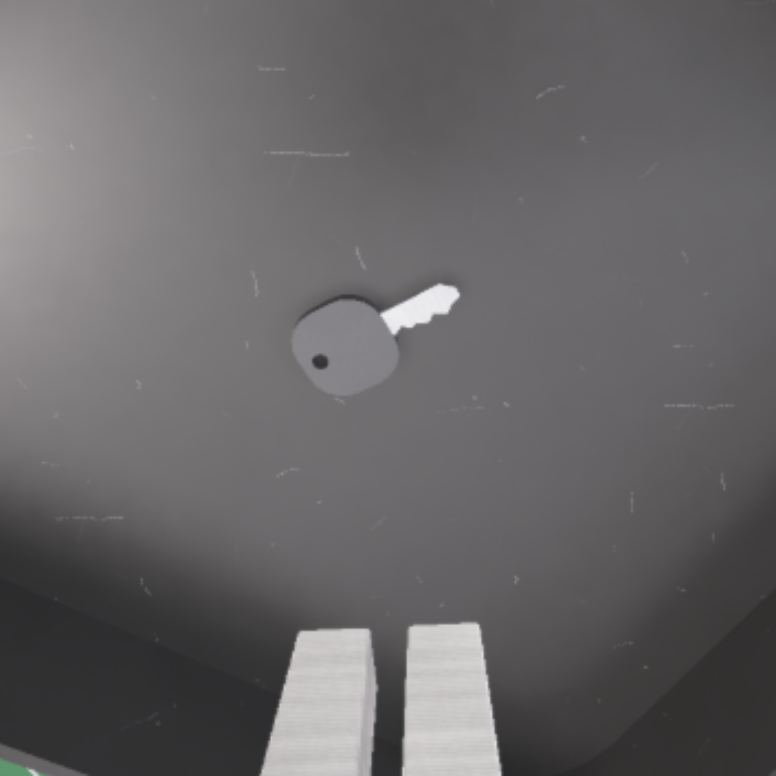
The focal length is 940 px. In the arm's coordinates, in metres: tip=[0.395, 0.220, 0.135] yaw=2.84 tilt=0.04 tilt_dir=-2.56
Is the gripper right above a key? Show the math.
Key: pixel (361, 337)
Where the gripper would land: (401, 294)
Offset right in the image ≈ -0.010 m
Offset up in the image ≈ -0.009 m
Image right, in the arm's axes = (cos(yaw), sin(yaw)) = (cos(2.84), sin(2.84)) = (-0.955, 0.297)
Image up, in the arm's axes = (-sin(yaw), cos(yaw)) = (-0.297, -0.955)
Move = offset right * image right + offset up * image up = -0.010 * (-0.955, 0.297) + (-0.009) * (-0.297, -0.955) = (0.012, 0.006) m
Goal = tip + move = (0.395, 0.220) + (0.012, 0.006) = (0.407, 0.226) m
Distance to move = sqrt(0.012^2 + 0.006^2) = 0.013 m
Lined up (within 0.02 m)? 0.013 < 0.02, so yes
